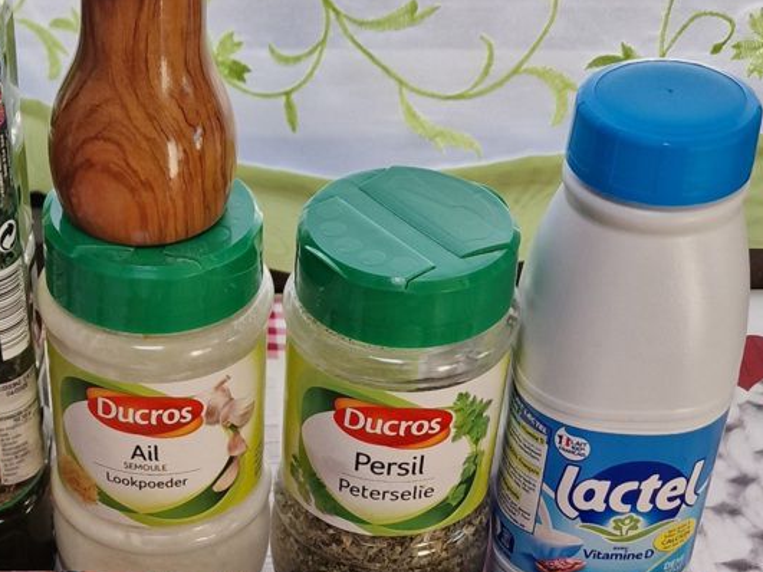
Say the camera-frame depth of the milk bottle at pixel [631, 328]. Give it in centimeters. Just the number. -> 62.9
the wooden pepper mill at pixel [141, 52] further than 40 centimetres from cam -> yes
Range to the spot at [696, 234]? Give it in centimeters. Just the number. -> 62.0
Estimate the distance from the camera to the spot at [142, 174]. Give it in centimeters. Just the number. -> 61.9
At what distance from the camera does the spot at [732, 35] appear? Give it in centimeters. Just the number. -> 79.2
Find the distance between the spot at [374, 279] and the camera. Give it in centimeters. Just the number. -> 61.3
